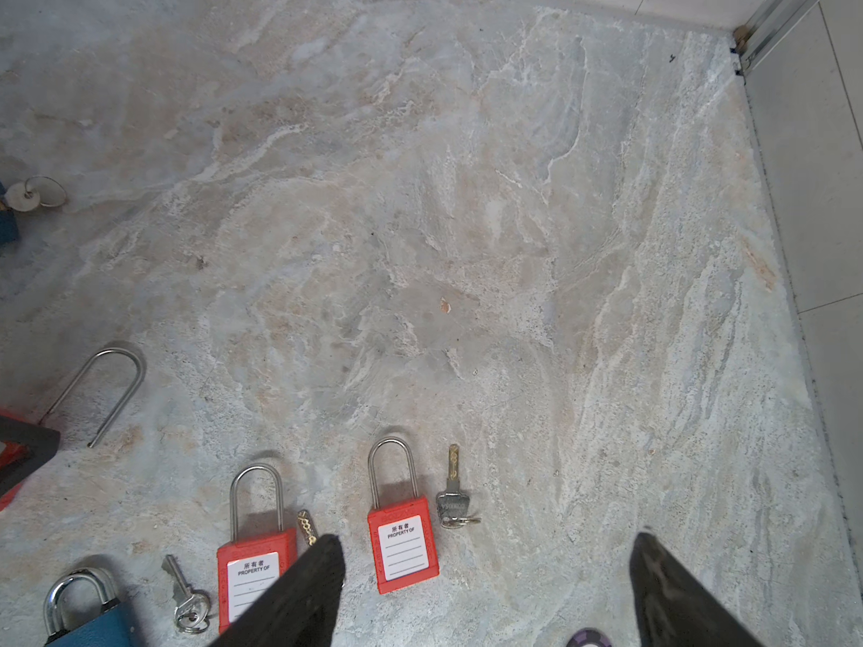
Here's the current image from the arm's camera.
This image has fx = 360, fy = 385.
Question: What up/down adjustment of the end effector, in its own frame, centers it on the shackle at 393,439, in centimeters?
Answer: The TCP, moving up or down in the tool frame to center on the shackle at 393,439, needs to go 7.8 centimeters down.

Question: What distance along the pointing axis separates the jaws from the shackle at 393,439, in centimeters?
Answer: The fingertips would draw even with the shackle at 393,439 after a forward move of 13.8 centimeters.

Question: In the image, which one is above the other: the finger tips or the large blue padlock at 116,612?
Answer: In the image, the finger tips are above the large blue padlock at 116,612.

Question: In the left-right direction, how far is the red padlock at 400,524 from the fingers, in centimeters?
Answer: The lateral move that lines the hand up with the red padlock at 400,524 is 4.7 centimeters to the left.

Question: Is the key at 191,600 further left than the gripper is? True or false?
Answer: True.

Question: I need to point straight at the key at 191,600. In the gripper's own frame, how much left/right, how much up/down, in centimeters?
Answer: The sideways and vertical offset from the gripper's axis to the key at 191,600 is 17.2 centimeters to the left and 13.9 centimeters down.

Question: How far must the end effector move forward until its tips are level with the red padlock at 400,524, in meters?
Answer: Along where the gripper points, the separation between its tips and the red padlock at 400,524 is 0.101 meters.

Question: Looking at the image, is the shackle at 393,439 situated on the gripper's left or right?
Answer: In this image, the shackle at 393,439 sits on the gripper's left.

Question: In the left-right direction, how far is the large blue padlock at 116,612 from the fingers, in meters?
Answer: To line the gripper up with the large blue padlock at 116,612, it needs to move 0.203 meters to the left.

